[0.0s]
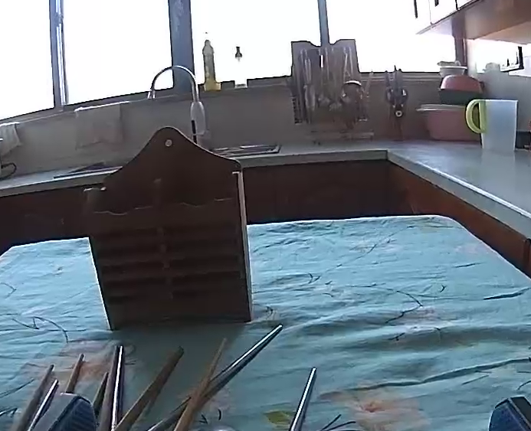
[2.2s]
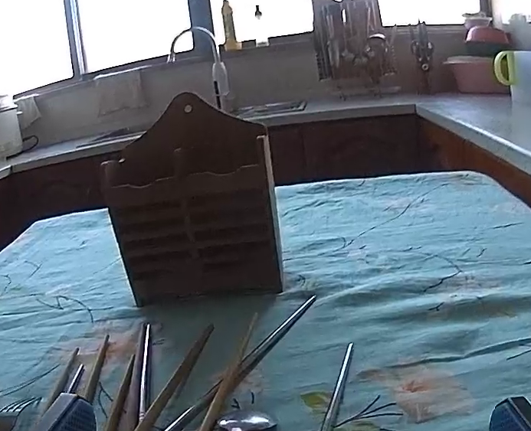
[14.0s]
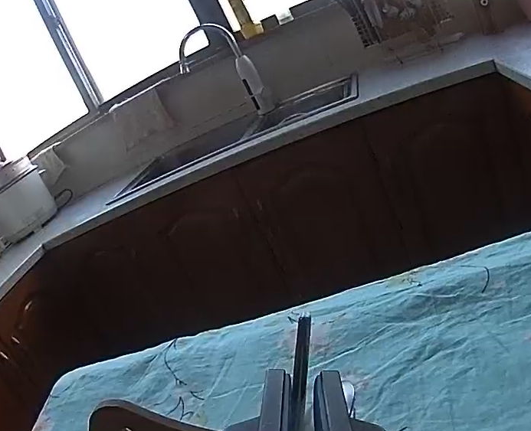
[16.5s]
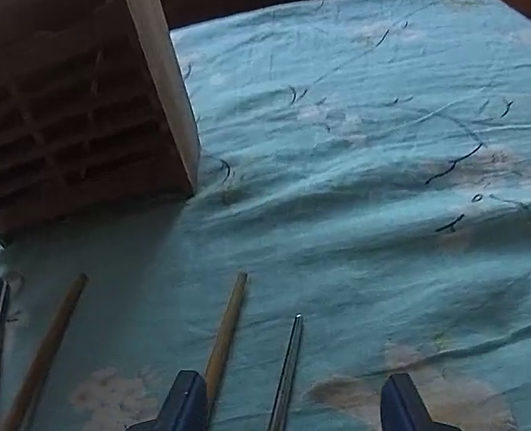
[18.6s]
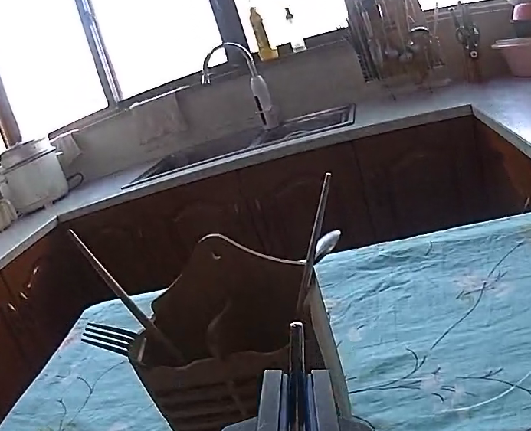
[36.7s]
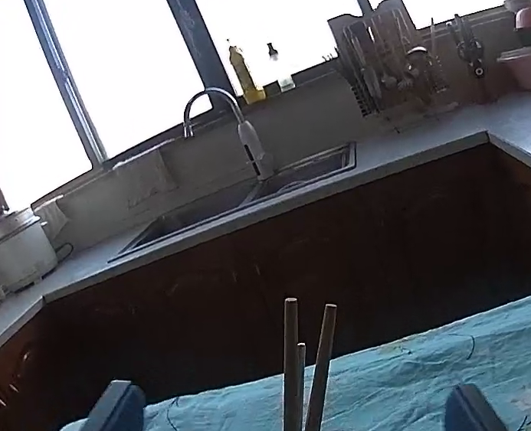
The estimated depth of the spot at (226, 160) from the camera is 175 cm.
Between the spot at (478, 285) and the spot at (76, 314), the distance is 123 cm.
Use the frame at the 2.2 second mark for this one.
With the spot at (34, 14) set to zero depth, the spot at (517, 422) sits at -202 cm.
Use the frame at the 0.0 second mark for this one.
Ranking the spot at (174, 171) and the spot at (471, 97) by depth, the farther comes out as the spot at (471, 97).
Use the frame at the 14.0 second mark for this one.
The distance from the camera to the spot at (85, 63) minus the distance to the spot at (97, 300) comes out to 45 cm.
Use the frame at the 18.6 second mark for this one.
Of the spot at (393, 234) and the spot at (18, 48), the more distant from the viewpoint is the spot at (18, 48).
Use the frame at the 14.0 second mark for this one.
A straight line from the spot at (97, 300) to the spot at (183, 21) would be 114 cm long.
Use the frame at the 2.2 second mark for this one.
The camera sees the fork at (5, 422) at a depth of 26 cm.
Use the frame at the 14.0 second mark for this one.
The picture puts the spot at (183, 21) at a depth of 179 cm.
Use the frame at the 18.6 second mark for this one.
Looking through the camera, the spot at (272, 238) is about 148 cm away.
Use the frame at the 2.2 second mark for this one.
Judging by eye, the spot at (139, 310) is 42 cm from the camera.
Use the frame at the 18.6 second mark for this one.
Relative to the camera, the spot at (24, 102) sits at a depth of 227 cm.
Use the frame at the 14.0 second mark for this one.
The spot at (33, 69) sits 196 cm from the camera.
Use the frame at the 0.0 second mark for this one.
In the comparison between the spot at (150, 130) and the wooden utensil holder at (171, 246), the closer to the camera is the wooden utensil holder at (171, 246).
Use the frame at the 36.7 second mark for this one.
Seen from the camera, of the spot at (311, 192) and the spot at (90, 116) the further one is the spot at (90, 116).
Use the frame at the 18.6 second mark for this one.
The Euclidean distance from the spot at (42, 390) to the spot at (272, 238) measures 98 cm.
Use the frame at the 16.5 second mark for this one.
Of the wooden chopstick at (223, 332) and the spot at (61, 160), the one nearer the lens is the wooden chopstick at (223, 332).
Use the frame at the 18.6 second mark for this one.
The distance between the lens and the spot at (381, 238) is 141 cm.
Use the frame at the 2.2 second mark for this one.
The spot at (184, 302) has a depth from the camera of 42 cm.
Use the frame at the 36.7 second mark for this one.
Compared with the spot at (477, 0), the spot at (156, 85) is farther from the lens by 37 cm.
